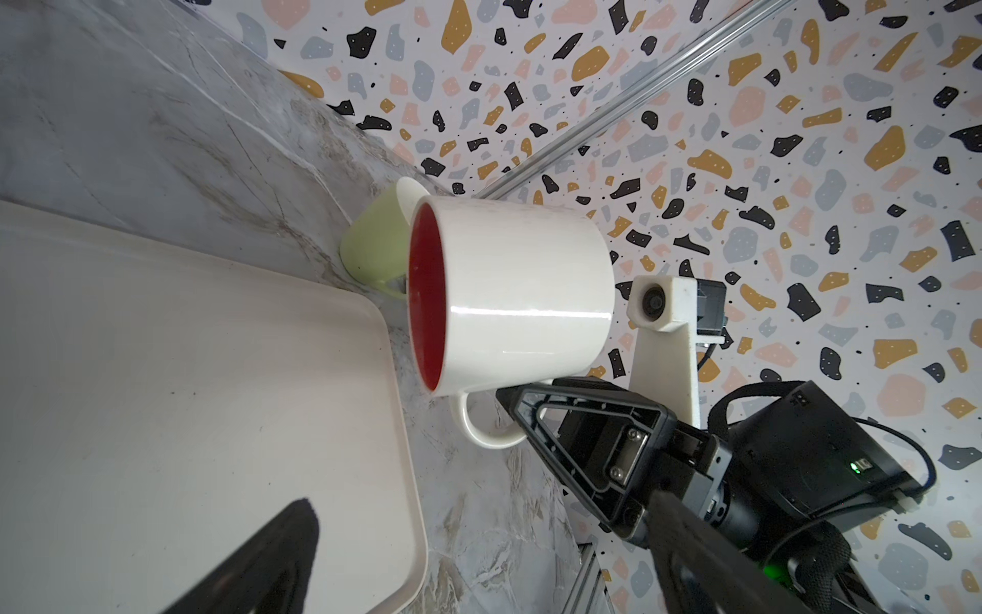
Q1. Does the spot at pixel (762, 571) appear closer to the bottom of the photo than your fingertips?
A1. yes

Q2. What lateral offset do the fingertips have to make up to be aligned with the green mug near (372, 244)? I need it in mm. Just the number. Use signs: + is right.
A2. -116

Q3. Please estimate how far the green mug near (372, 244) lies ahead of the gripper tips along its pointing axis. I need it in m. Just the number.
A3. 0.284

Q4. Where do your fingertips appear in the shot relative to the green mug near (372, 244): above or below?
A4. below

